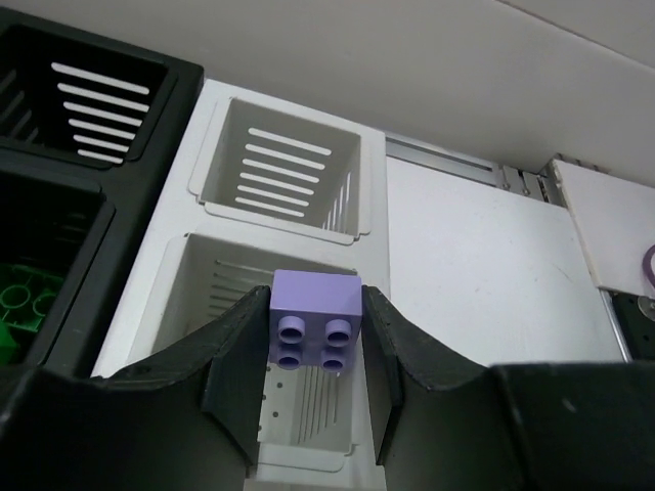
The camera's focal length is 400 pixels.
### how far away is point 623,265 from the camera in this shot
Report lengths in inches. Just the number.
17.7

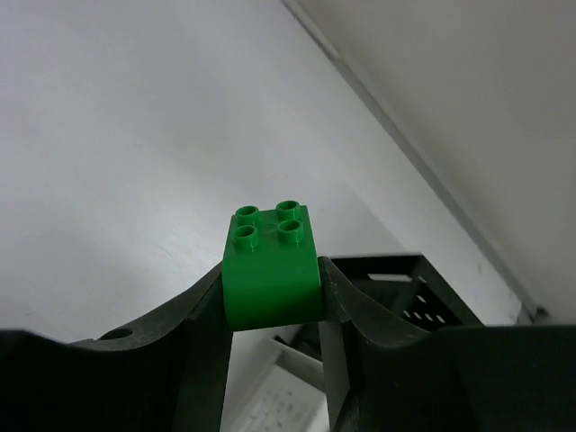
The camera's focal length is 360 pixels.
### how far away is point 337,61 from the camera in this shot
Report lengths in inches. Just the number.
17.1

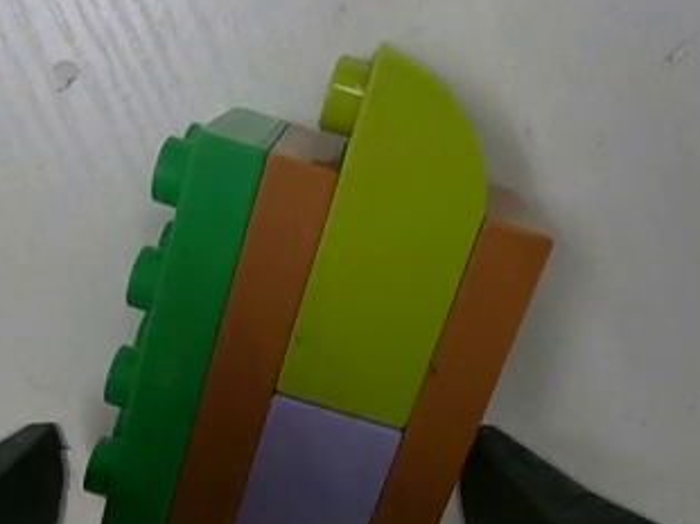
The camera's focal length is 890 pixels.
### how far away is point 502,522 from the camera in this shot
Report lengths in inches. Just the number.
4.8

